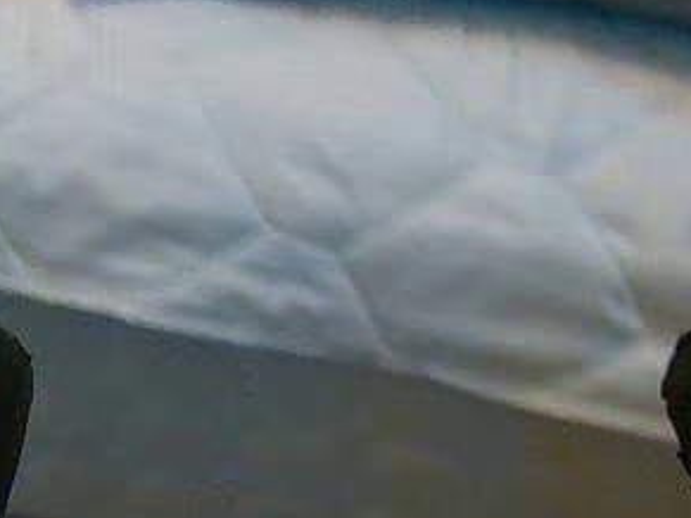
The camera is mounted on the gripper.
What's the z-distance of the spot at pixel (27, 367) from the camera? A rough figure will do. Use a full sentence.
In this image, the depth of the spot at pixel (27, 367) is roughly 10 cm.
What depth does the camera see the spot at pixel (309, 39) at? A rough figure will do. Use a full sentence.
From the look of it, the spot at pixel (309, 39) is 45 cm from the camera.
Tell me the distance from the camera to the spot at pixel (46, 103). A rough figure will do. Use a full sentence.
The distance between the lens and the spot at pixel (46, 103) is 43 cm.
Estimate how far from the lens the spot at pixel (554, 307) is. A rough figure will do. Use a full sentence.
The spot at pixel (554, 307) sits 42 cm from the camera.
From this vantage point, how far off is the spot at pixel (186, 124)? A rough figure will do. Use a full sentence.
The distance from the camera to the spot at pixel (186, 124) comes out to 43 cm.
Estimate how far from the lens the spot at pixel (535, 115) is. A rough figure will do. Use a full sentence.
From the viewpoint of this photo, the spot at pixel (535, 115) is 43 cm away.
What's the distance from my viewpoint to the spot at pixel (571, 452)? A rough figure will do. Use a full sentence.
The spot at pixel (571, 452) has a depth from the camera of 46 cm.
